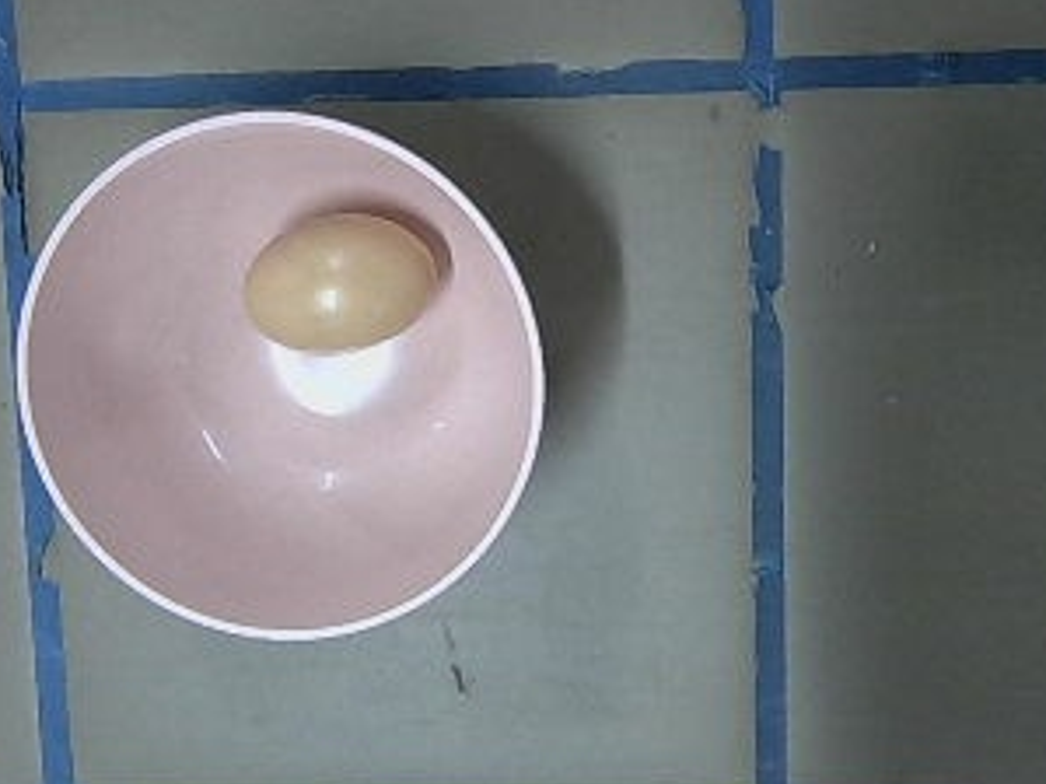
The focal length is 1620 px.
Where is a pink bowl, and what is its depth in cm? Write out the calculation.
Position in the image: (281, 523)
Edges: (281, 113), (281, 638)
Span in pixels = 638 - 113 = 525 px
Real span ~ 14.9 cm
Distance = focal length * real span / span in pixels = 1620 * 14.9 / 525 = 46.0 cm
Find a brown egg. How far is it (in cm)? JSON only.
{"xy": [341, 281], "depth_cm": 48.3}
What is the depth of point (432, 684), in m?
0.534
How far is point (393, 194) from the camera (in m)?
0.485
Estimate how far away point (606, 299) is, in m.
0.511
